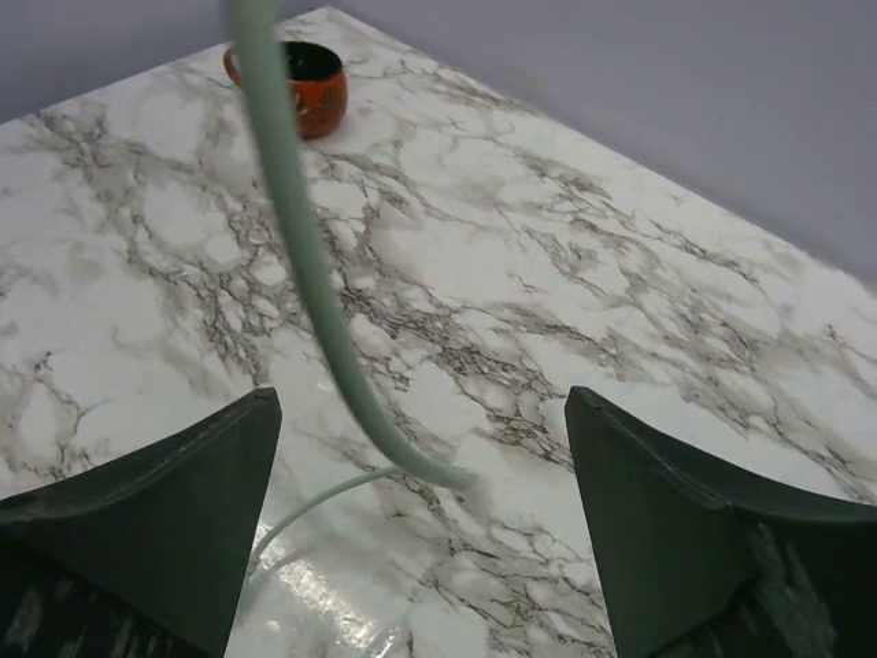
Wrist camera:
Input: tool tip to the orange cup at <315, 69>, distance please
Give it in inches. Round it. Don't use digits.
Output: seventeen inches
